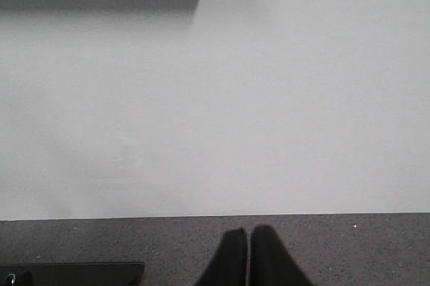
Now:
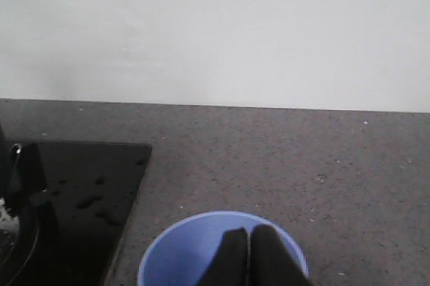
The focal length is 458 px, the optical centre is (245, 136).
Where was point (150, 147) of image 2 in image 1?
[143, 265]
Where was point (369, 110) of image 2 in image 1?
[357, 212]
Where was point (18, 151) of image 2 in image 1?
[12, 281]
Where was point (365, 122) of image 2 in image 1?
[354, 226]
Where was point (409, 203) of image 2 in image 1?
out of view
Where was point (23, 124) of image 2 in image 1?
[18, 247]
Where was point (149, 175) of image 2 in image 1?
out of view
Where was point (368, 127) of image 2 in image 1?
[358, 230]
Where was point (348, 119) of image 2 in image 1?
[337, 223]
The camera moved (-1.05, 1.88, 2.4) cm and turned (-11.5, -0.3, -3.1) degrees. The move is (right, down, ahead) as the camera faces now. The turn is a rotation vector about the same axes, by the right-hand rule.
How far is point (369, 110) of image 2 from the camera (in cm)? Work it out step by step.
In image 1: (357, 212)
Lens distortion: small
Without the rotation = (357, 212) rotated by (11.5, 0.3, 3.1) degrees = (356, 125)
Disparity in y = 125 − 110 = 15 px
Pixels from centre = 125 − 136 = -11 px
Depth = (focal length × move down − pixels from centre × move ahead) ÷ disparity = (458 × 1.88 − (-11) × 2.4) ÷ 15 = (861.04 − (-26.4)) ÷ 15 = 887.44 ÷ 15 = 59.2 cm
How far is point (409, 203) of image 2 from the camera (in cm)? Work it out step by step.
In image 1: out of view, so can't triangulate
Estimated depth ≈ 44.7 cm
